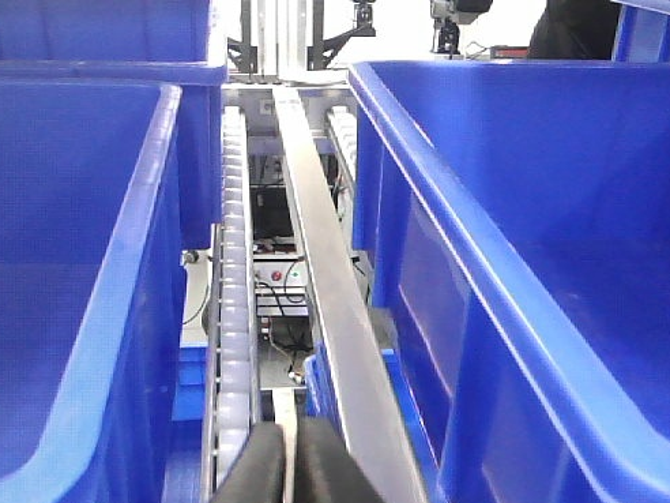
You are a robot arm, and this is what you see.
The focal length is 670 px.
Given the gripper's current pointing direction, how far ahead of the fingertips is the steel rail (cm)? About 34.4 centimeters
In the left-right direction, how far is the steel rail from the fingers (cm)? Right by 3.2 centimeters
